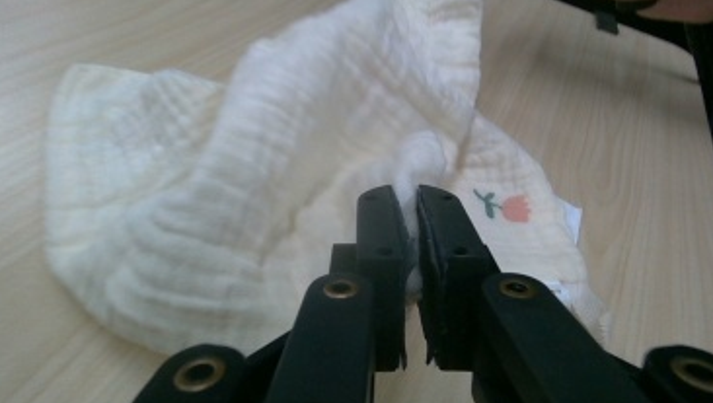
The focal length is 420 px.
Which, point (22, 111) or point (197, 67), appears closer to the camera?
point (22, 111)

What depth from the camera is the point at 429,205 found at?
9.9 cm

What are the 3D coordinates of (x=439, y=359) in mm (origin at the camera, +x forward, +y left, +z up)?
(81, -16, -30)

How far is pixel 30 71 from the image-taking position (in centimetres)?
21.4

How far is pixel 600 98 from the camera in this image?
0.300 m

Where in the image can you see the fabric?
[408, 203]

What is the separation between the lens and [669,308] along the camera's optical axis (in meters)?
0.183

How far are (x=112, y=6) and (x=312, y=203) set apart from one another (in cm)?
22.1

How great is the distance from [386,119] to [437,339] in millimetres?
108

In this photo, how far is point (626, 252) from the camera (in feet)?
0.662

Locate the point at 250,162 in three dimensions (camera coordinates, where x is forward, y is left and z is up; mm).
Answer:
(139, 35, 13)

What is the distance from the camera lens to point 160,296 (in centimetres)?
11.9

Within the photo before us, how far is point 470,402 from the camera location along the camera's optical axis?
5.60 inches

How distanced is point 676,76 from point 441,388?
36.0 cm

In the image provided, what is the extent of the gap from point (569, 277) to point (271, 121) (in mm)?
137

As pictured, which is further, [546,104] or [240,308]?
[546,104]

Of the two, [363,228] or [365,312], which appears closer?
[365,312]

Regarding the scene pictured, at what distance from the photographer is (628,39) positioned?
384 mm
